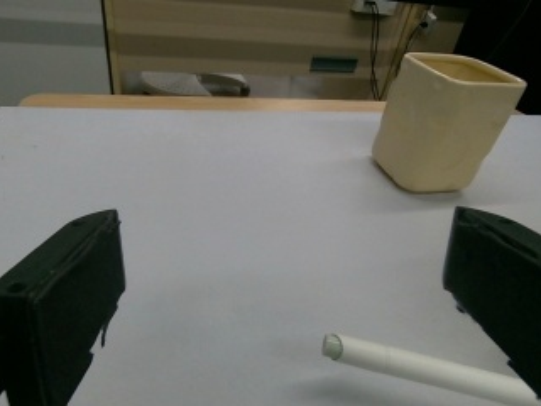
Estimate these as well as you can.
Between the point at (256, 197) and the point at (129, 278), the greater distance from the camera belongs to the point at (256, 197).
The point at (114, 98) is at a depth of 48 centimeters.
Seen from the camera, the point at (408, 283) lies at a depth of 26 centimeters.
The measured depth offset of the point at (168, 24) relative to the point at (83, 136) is 93 centimeters.
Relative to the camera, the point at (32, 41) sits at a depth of 110 centimeters.
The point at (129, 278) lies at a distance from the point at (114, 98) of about 33 centimeters.
